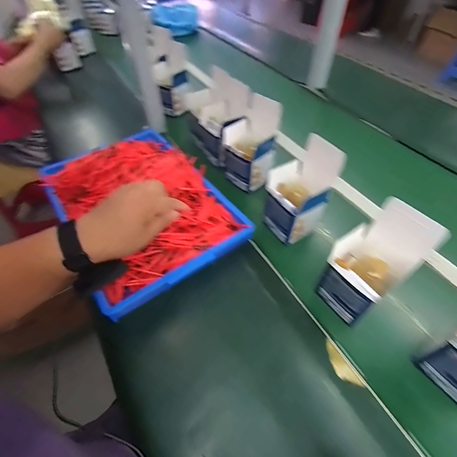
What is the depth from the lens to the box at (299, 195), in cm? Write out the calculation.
Edges: (324, 138), (275, 236)
Real size parallel to the image plane ≈ 20.2 cm
Size in the image = √((324 − 275)² + (236 − 138)²) = 110 px
Focal length ≈ 270 px
Distance from the camera = focal length × real size / size in the image = 270 × 20.2 / 110 = 49.6 cm
